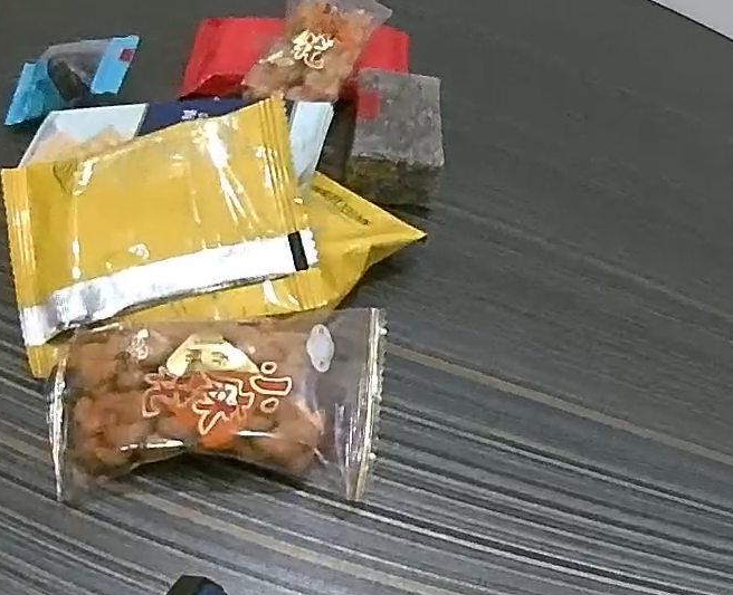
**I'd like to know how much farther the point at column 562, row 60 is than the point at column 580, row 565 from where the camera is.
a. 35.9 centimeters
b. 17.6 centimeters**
b

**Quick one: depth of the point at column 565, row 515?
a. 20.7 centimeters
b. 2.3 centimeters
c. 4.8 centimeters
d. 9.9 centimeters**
a

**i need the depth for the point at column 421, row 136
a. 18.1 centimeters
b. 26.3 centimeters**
b

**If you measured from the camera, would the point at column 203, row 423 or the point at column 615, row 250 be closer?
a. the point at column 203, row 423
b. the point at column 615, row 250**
a

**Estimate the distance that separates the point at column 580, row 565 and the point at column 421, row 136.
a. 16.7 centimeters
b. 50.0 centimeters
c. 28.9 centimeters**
a

